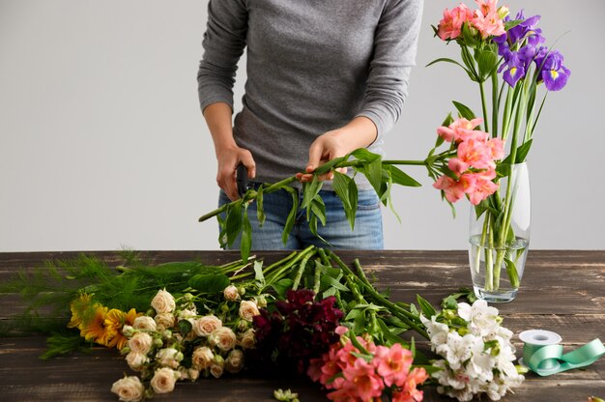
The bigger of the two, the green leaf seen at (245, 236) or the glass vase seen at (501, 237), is the glass vase.
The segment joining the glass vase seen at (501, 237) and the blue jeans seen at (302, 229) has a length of 2 feet.
